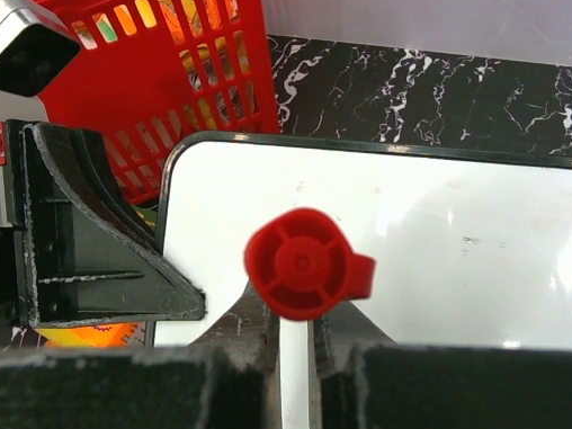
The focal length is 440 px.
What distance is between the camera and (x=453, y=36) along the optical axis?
511 mm

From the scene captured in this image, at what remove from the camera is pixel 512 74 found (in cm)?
48.5

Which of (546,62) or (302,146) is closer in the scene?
(302,146)

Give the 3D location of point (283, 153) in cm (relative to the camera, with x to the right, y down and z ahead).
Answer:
(-0.1, -3.0, 22.0)

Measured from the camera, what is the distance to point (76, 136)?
0.784 ft

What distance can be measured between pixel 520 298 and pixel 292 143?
0.129 metres

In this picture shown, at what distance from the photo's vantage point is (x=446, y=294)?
0.201 m

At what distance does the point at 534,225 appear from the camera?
0.639 feet

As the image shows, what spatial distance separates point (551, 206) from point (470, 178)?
0.038m

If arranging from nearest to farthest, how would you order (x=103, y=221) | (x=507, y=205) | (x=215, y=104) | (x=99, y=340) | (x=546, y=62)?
1. (x=507, y=205)
2. (x=103, y=221)
3. (x=99, y=340)
4. (x=215, y=104)
5. (x=546, y=62)

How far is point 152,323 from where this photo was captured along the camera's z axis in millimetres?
229

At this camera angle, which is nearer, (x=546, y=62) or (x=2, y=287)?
(x=2, y=287)

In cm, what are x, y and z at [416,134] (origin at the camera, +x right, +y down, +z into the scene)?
(13.8, -8.5, 46.3)

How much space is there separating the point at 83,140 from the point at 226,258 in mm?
101

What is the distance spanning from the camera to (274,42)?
2.031ft

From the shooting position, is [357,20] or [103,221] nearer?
[103,221]

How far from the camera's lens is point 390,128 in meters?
0.476

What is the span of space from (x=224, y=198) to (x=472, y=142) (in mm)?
315

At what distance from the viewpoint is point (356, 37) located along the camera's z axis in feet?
1.877

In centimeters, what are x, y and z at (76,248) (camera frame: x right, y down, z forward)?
(-10.5, 1.7, 22.3)

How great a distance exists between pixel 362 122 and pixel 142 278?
33.9cm

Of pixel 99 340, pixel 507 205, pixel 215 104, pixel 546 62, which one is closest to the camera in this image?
pixel 507 205

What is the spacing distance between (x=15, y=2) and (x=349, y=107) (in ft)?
1.198
